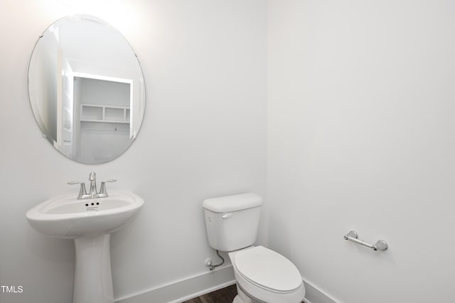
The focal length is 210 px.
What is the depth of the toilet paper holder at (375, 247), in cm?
109.4
